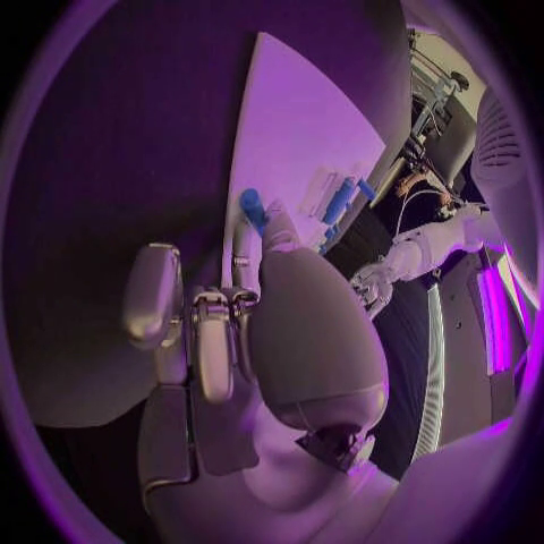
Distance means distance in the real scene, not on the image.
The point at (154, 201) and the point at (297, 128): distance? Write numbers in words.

ten centimetres

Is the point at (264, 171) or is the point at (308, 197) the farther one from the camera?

the point at (308, 197)

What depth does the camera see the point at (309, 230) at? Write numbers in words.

twenty-seven centimetres

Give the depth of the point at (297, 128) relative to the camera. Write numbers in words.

nine centimetres

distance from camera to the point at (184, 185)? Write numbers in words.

seven centimetres

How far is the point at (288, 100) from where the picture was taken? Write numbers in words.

seven centimetres

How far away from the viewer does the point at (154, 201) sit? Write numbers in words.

seven centimetres

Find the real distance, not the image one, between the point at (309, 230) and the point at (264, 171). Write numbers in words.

eighteen centimetres

